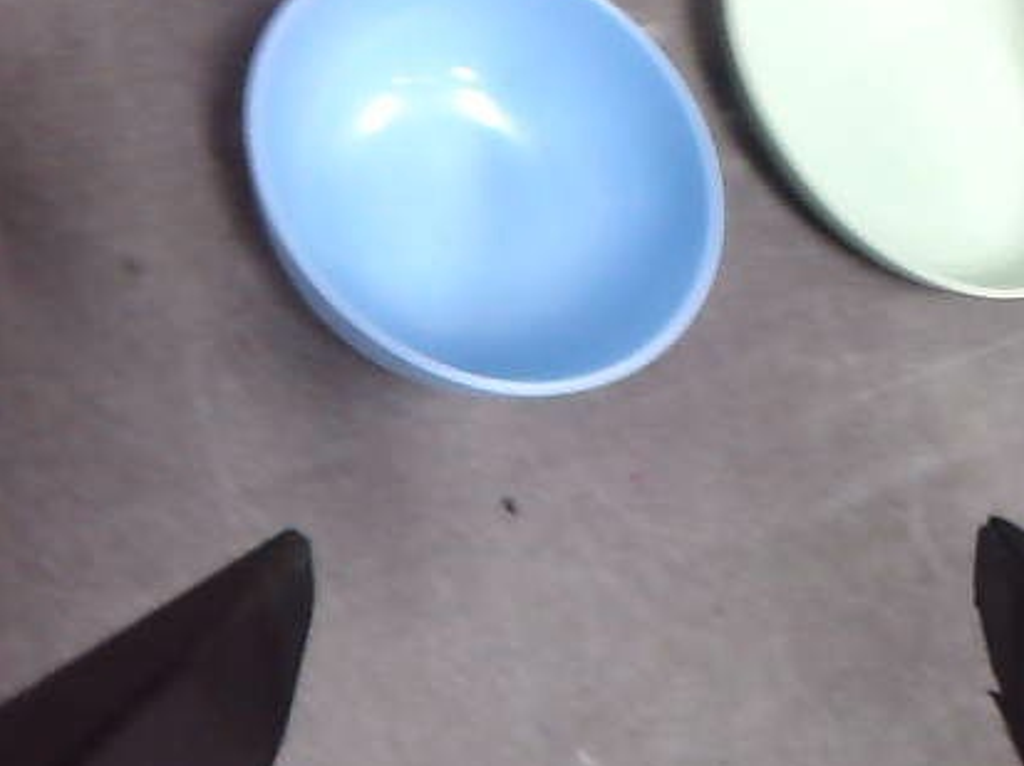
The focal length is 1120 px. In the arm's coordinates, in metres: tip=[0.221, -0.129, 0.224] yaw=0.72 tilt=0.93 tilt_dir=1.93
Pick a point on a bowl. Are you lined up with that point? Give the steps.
Bowl: at (484, 159)
Where the gripper would land if lowered straight down: (309, 745)
Error right in the picture: about 0.028 m
Error up in the picture: about 0.174 m
Picture right, in the arm's axes = (cos(yaw), sin(yaw)) = (cos(0.72), sin(0.72)) = (0.752, 0.659)
Picture up, in the arm's axes = (-sin(yaw), cos(yaw)) = (-0.659, 0.752)
Move = error right * picture right + error up * picture up = 0.028 * (0.752, 0.659) + 0.174 * (-0.659, 0.752) = (-0.094, 0.149) m
Target = tip + move = (0.221, -0.129) + (-0.094, 0.149) = (0.127, 0.020) m
Length of the move = sqrt((-0.094)^2 + 0.149^2) = 0.176 m
Lined up (within 0.02 m)? 0.176 >= 0.02, so no
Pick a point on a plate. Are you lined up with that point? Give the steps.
Plate: at (926, 65)
Where the gripper would land if lowered straight down: (309, 745)
Error right in the picture: about 0.222 m
Error up in the picture: about 0.282 m
Picture right, in the arm's axes = (cos(yaw), sin(yaw)) = (cos(0.72), sin(0.72)) = (0.752, 0.659)
Picture up, in the arm's axes = (-sin(yaw), cos(yaw)) = (-0.659, 0.752)
Move = error right * picture right + error up * picture up = 0.222 * (0.752, 0.659) + 0.282 * (-0.659, 0.752) = (-0.019, 0.358) m
Target = tip + move = (0.221, -0.129) + (-0.019, 0.358) = (0.202, 0.229) m
Length of the move = sqrt((-0.019)^2 + 0.358^2) = 0.359 m
Lined up (within 0.02 m)? 0.359 >= 0.02, so no
